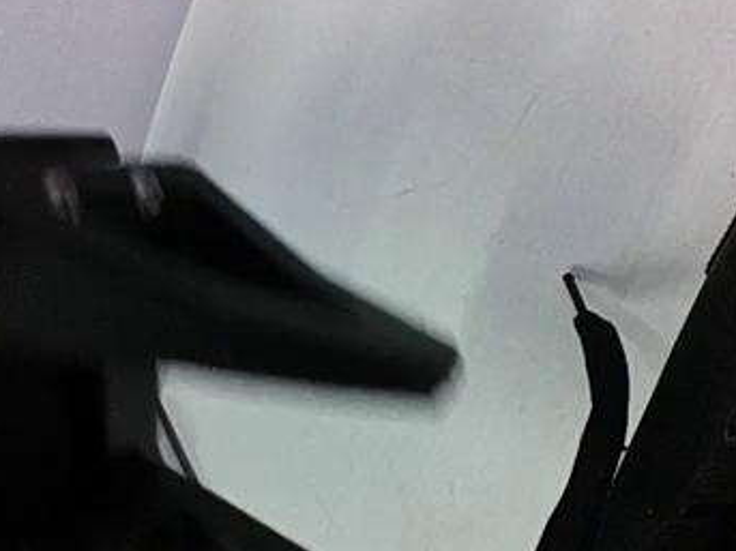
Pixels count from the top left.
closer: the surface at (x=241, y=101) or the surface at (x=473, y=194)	surface at (x=473, y=194)
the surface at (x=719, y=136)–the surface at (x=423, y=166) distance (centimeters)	12
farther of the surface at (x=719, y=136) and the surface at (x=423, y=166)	surface at (x=423, y=166)
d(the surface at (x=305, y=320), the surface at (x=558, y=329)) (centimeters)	14
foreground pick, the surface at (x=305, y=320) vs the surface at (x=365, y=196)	surface at (x=305, y=320)
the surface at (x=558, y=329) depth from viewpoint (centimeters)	22
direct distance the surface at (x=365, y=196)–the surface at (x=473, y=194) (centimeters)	7
